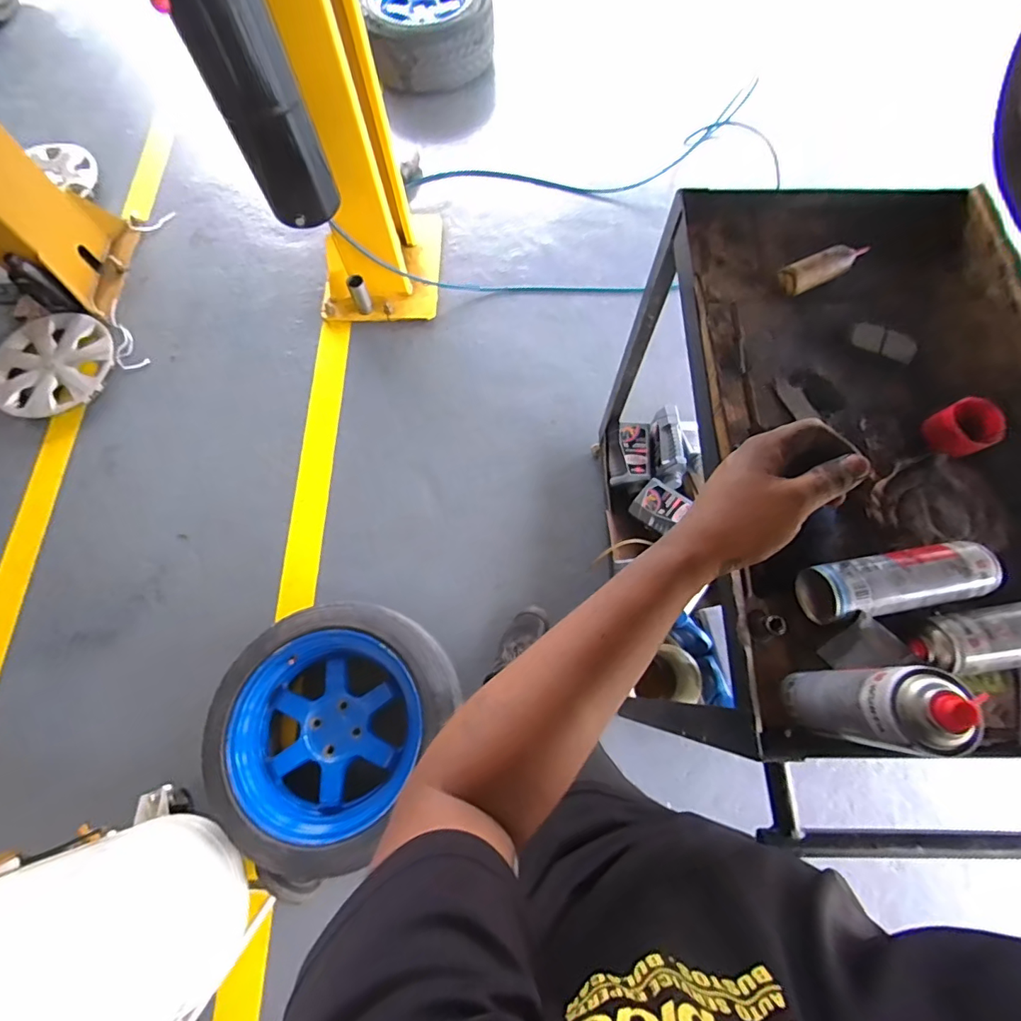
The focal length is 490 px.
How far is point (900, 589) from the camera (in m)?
0.524
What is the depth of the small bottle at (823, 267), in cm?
73.8
